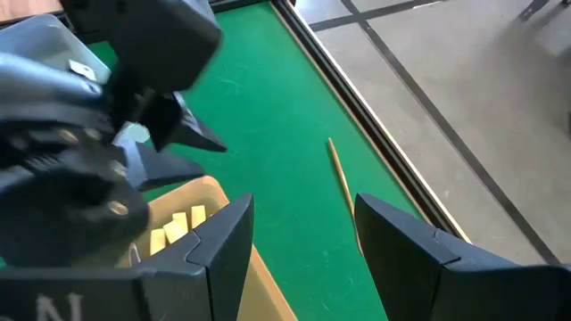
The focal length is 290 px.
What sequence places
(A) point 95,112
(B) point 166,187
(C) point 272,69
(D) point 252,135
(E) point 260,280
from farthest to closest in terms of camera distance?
(C) point 272,69 > (D) point 252,135 > (B) point 166,187 > (E) point 260,280 > (A) point 95,112

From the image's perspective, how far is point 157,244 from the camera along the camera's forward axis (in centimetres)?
38.8

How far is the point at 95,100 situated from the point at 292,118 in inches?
15.76

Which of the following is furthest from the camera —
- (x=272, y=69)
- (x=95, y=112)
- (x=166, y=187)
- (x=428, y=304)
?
(x=272, y=69)

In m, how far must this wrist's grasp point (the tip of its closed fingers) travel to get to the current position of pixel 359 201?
0.02

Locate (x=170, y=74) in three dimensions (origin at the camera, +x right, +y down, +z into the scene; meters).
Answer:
(-0.051, -0.038, 0.128)

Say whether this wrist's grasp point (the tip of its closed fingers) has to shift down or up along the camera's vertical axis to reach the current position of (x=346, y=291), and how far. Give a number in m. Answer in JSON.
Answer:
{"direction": "down", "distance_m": 0.171}

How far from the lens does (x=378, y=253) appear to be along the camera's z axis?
91 mm

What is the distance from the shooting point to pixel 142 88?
0.486 ft

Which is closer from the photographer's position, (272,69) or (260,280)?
(260,280)

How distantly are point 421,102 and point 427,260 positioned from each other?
189.0cm

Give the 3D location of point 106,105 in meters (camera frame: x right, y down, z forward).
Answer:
(-0.091, -0.027, 0.145)

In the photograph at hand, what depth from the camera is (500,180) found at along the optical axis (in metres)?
1.60

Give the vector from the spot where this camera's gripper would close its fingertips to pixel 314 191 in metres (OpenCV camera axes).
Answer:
(0.035, 0.032, 0.364)

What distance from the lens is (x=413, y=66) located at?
1.86 metres

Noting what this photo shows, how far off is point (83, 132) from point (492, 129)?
6.933 feet

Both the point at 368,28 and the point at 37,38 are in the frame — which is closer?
the point at 37,38

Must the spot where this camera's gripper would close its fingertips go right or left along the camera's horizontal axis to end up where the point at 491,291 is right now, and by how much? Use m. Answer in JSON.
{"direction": "right", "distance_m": 0.025}

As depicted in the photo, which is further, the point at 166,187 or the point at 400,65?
the point at 400,65

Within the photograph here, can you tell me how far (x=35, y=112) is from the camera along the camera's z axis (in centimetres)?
11.6

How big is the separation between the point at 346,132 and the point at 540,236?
159.9 cm

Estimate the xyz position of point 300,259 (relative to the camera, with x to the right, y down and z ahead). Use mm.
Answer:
(20, 147, 426)

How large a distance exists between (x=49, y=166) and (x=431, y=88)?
79.81 inches

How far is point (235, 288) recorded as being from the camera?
0.254 ft

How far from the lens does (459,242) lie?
7.0 cm

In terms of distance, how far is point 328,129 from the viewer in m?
0.53

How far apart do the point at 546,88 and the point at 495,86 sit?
40.4 cm
